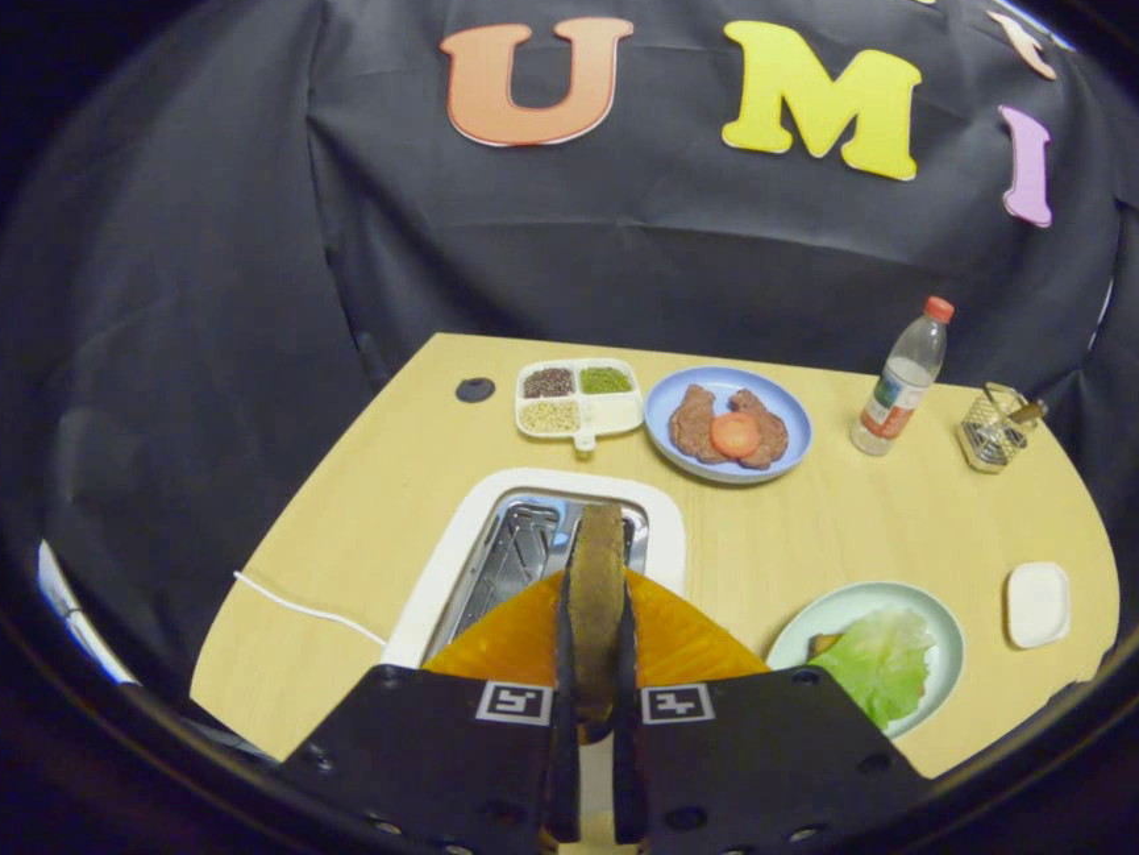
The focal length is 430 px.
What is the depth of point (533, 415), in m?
0.489
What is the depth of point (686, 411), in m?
0.502
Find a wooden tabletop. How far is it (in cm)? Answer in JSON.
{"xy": [802, 526], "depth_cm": 37.4}
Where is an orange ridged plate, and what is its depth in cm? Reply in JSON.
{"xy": [670, 644], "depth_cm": 8.9}
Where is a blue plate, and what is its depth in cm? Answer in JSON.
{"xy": [726, 424], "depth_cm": 47.2}
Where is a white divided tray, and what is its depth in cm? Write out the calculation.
Pixel: (582, 402)
Edges: (515, 405), (643, 405)
Size in the image = 643 - 515 = 128 px
Real size ~ 15.5 cm
Distance = focal length * real size / size in the image = 430 * 15.5 / 128 = 52.1 cm
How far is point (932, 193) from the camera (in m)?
0.504
